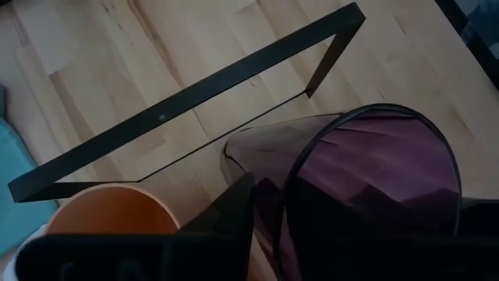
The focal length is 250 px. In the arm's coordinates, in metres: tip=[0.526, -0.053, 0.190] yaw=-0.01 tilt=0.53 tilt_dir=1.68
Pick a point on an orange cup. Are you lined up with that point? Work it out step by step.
Orange cup: pixel (109, 211)
Where the gripper would land: (272, 188)
Error right in the picture ~ -0.107 m
Error up in the picture ~ -0.014 m
Picture right, in the arm's axes = (cos(yaw), sin(yaw)) = (cos(-0.01), sin(-0.01)) = (1.000, -0.010)
Picture up, in the arm's axes = (-sin(yaw), cos(yaw)) = (0.010, 1.000)
Move = error right * picture right + error up * picture up = -0.107 * (1.000, -0.010) + (-0.014) * (0.010, 1.000) = (-0.107, -0.013) m
Target = tip + move = (0.526, -0.053) + (-0.107, -0.013) = (0.419, -0.066) m
Distance to move = sqrt((-0.107)**2 + (-0.013)**2) = 0.108 m
Lined up (within 0.02 m)? 0.108 >= 0.02, so no
